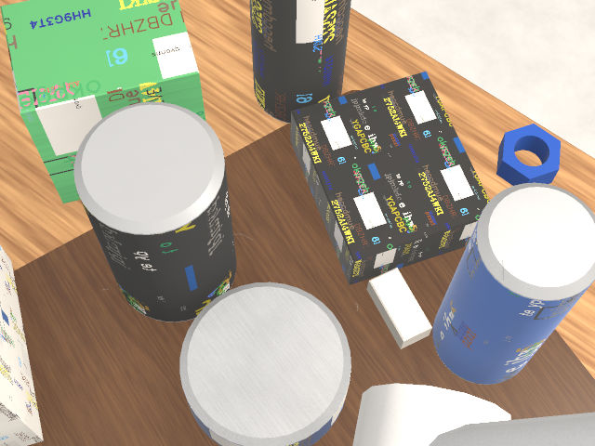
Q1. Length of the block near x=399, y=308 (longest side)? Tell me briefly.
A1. Roughly 3.9 cm at its longest.

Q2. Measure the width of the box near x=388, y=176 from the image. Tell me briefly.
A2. The box near x=388, y=176: about 8.7 cm.

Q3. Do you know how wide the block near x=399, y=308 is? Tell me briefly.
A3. It measures about 2.0 cm.

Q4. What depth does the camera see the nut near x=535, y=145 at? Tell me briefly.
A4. That's 54.6 cm.

